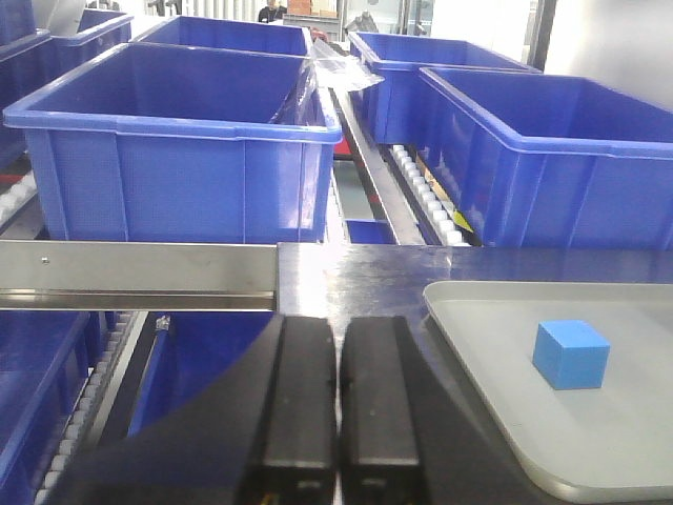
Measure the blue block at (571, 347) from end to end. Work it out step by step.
Real size ~ 4.9 cm
Edges: (571, 320), (571, 388)
Size in pixels = 388 - 320 = 68 px
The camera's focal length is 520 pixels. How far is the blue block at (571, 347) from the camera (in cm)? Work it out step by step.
Distance = focal length * real size / size in pixels = 520 * 4.9 / 68 = 37.5 cm
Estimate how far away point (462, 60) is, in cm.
138.0
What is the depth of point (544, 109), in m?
1.029
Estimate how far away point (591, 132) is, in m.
0.979
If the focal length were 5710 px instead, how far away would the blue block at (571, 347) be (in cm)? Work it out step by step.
Distance = focal length * real size / size in pixels = 5710 * 4.9 / 68 = 411.5 cm
